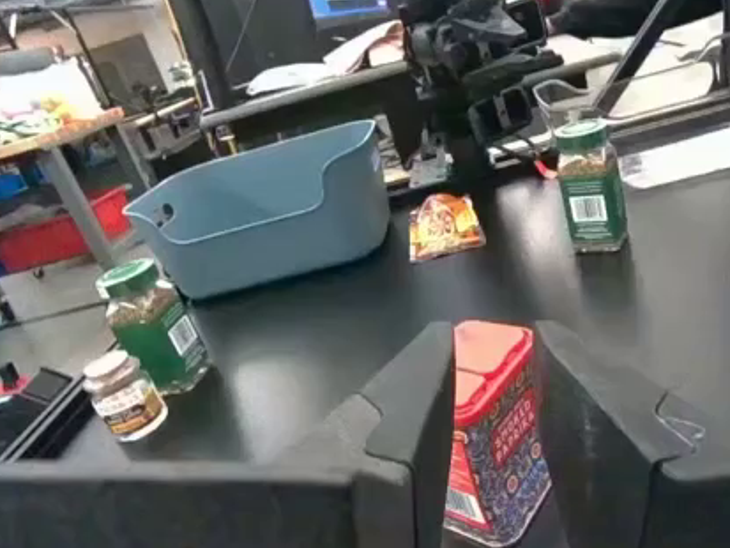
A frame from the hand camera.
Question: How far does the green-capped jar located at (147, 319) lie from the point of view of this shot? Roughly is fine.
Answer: Somewhere near 446 millimetres.

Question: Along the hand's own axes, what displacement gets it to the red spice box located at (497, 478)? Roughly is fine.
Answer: Go 13 millimetres right, 122 millimetres down and 99 millimetres forward.

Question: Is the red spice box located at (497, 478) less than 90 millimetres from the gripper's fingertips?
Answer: No

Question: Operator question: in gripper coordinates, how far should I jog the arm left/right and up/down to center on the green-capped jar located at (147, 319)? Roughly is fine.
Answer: You'd move 241 millimetres left and 152 millimetres down.

